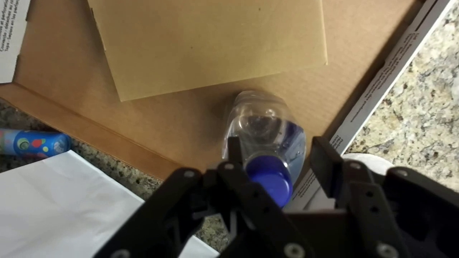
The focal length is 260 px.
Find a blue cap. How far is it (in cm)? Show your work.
Location: (266, 170)
Opposite edges: (254, 158), (291, 194)
Size in pixels = √((291 - 254)² + (194 - 158)²) = 52 px
True size ≈ 3.1 cm
Distance = focal length × true size / size in pixels = 260 × 3.1 / 52 = 15.5 cm
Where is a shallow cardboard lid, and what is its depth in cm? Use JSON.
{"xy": [171, 124], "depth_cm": 33.6}
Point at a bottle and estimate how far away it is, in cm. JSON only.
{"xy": [263, 125], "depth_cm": 19.8}
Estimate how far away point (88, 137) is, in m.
0.317
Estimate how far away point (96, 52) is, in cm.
31.5
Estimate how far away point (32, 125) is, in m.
0.355
